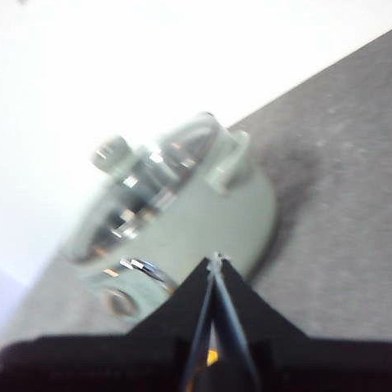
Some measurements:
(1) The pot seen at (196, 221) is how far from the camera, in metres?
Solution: 0.35 metres
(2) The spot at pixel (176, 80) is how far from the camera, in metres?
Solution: 0.78 metres
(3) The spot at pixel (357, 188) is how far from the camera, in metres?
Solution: 0.39 metres
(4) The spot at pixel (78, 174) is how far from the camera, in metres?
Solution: 0.95 metres
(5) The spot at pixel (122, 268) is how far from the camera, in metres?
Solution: 0.36 metres
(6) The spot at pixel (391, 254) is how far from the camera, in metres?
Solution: 0.30 metres
